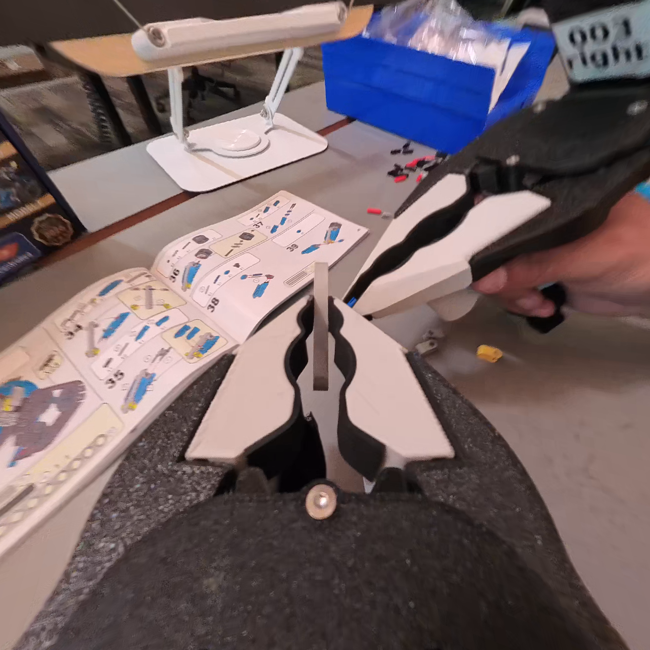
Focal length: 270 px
Input: From the camera, how far is the flat grey beam at 321,327?
Output: 145 mm
Input: Of pixel 412,313 and the blue bin at 415,88, which has the smaller depth?
Output: pixel 412,313
Input: between the grey counter at 548,422 and pixel 263,27 which is further from camera
Output: pixel 263,27
